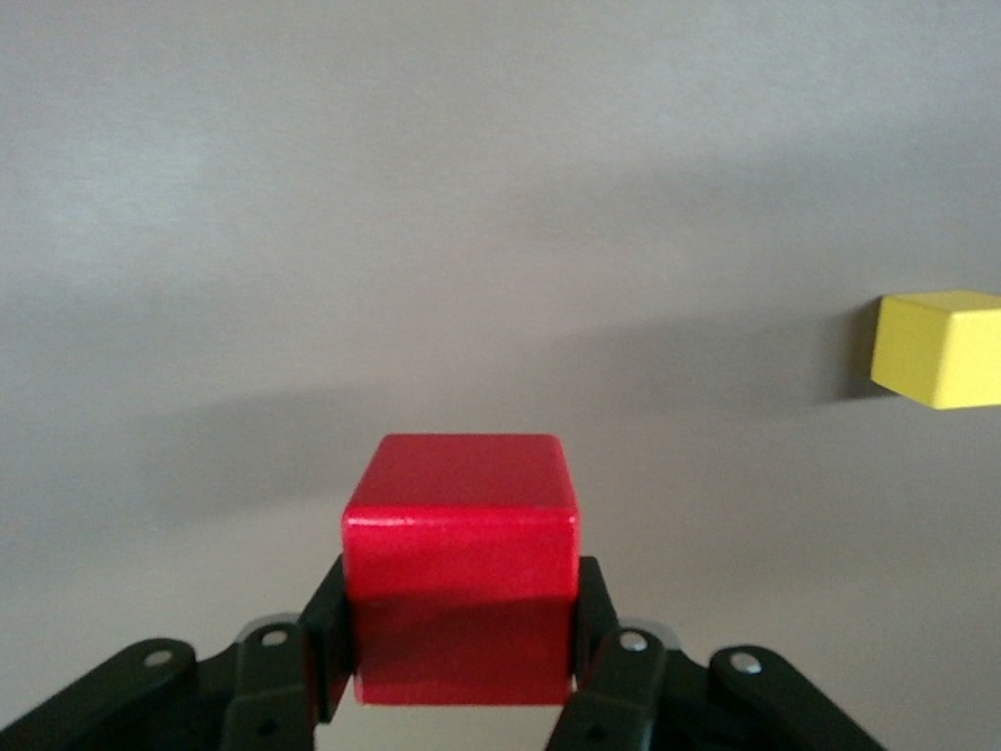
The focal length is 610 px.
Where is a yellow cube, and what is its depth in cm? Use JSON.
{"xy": [940, 349], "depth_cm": 28.9}
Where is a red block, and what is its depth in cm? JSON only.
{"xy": [460, 564], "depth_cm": 13.0}
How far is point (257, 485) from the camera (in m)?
0.34
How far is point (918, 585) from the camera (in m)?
0.39
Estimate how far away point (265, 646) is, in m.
0.11
